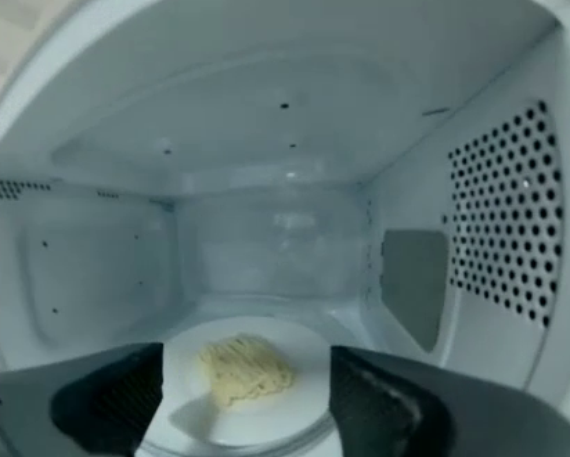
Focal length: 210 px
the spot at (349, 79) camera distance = 0.097m
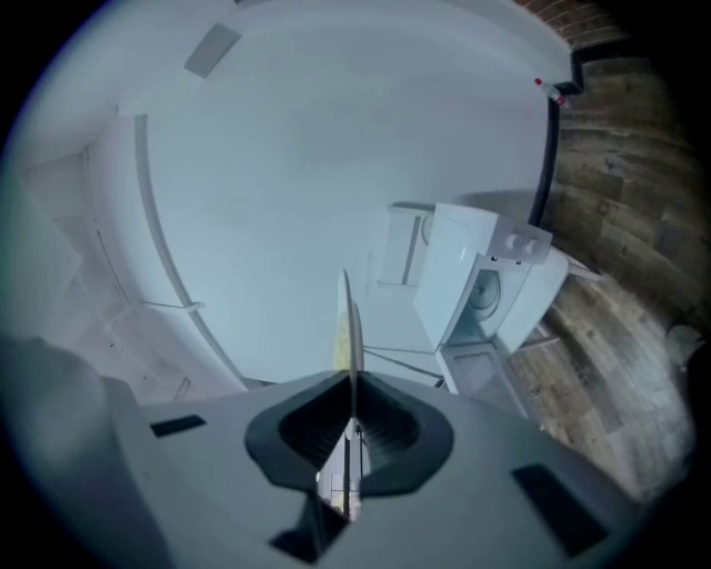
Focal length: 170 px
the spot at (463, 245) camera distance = 0.393m
